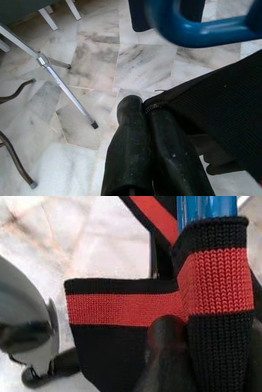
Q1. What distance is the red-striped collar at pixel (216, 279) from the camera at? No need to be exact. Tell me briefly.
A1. The camera is 60 mm from the red-striped collar at pixel (216, 279).

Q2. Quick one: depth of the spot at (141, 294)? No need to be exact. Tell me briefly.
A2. 125 mm.

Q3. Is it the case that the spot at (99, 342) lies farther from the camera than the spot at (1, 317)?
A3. no

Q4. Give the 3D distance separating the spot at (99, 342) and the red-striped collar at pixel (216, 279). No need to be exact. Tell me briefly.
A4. About 82 mm apart.

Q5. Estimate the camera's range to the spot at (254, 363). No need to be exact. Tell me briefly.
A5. About 62 mm.

